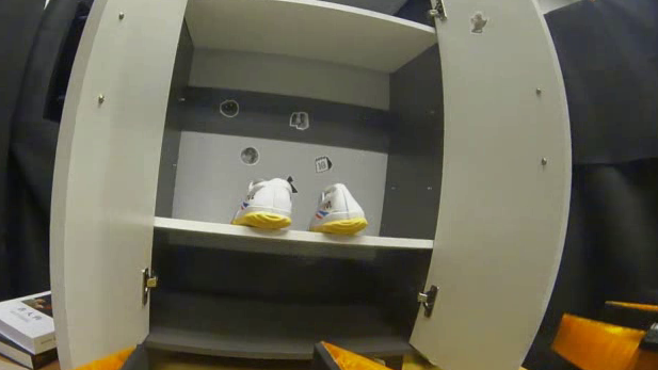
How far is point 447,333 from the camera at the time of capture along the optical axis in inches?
17.39

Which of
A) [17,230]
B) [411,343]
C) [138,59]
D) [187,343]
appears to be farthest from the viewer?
[17,230]

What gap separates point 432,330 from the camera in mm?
479

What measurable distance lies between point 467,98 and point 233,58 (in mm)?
513

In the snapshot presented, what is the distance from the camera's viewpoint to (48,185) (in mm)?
682

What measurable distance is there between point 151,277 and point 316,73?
23.80 inches

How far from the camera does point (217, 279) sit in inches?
25.92

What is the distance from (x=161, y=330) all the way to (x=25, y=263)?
25.90 inches

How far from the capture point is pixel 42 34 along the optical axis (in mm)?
675

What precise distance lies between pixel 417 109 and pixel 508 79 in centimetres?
27.4

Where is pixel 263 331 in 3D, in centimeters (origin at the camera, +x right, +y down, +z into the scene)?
(-9.4, 26.6, 49.4)

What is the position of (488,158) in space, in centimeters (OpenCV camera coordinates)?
(22.2, -4.2, 43.1)

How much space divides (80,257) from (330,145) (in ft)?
2.00

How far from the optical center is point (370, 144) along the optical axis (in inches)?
31.15

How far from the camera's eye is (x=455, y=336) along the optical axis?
16.61 inches

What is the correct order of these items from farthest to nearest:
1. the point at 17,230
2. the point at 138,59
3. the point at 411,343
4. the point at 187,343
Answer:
the point at 17,230
the point at 411,343
the point at 187,343
the point at 138,59

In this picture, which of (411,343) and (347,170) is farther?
(347,170)

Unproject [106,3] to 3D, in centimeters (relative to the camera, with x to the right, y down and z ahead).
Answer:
(-17.1, -17.9, 20.1)

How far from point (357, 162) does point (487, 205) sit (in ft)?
1.30

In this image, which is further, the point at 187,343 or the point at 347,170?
the point at 347,170

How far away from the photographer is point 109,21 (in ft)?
0.71

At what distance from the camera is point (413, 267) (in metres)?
0.59
